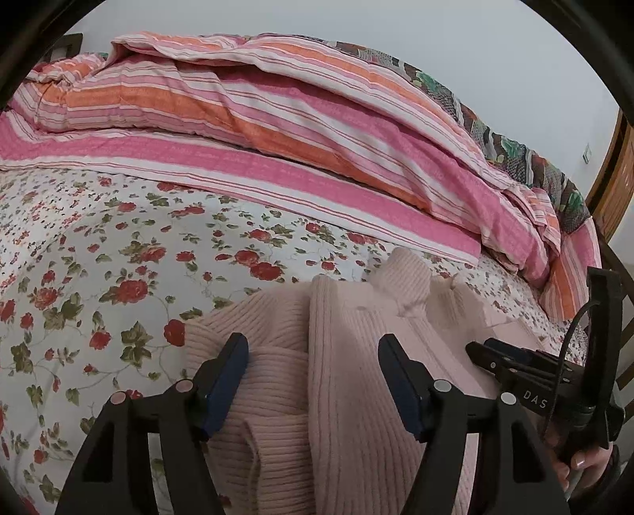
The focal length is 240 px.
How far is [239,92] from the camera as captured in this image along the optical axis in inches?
9.43

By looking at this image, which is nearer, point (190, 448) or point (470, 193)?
point (190, 448)

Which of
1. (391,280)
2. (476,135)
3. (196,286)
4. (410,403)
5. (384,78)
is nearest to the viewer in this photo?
(410,403)

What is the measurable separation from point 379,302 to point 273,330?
0.310ft

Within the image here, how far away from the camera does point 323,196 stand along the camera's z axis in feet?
0.959

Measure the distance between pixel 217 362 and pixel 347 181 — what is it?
1.047 feet

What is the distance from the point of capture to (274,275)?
18.6 centimetres

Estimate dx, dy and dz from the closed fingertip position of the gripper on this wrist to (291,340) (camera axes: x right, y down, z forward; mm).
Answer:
(-11, -1, -7)

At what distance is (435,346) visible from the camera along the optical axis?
164 mm

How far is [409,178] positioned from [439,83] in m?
0.322

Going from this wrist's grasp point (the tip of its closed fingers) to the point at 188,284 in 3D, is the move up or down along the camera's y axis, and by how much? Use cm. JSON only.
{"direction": "up", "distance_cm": 2.9}

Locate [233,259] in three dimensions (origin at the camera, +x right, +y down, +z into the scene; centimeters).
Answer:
(-6.2, -1.3, 18.1)

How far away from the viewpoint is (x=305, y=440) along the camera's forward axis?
7.8cm

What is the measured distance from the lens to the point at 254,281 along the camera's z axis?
0.173 metres

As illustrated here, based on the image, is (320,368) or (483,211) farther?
(483,211)

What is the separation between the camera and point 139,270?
0.137m

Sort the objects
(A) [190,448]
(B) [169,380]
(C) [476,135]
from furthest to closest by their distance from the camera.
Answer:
(C) [476,135] > (B) [169,380] > (A) [190,448]

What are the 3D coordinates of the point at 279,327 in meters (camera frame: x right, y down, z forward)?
(-0.018, 0.028, 0.129)

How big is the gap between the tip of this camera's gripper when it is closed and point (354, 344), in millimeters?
23

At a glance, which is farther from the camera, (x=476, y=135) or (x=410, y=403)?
(x=476, y=135)

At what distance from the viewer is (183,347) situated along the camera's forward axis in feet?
0.377

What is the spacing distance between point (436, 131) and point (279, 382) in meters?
0.372

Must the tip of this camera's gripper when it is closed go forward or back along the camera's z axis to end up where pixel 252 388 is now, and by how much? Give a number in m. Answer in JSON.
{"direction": "back", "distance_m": 0.032}

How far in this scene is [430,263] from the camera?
0.991ft

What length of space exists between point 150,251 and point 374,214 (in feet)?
0.865

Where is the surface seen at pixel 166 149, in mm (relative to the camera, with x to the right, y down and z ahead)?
(-200, -172, 255)

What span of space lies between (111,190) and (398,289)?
1.006ft
